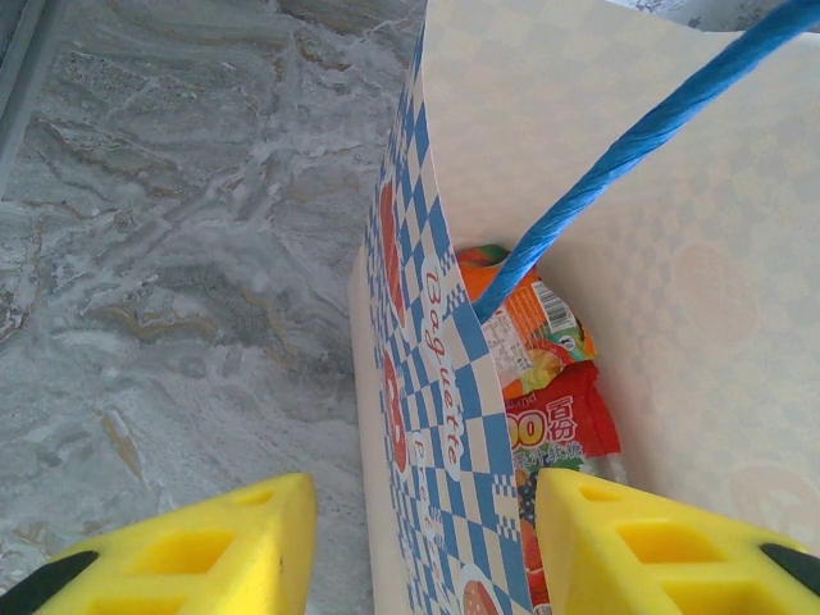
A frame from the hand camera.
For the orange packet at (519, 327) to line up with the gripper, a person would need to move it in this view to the left.
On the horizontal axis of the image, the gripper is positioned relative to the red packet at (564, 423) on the left.
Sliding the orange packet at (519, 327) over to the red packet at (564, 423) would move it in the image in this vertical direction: down.
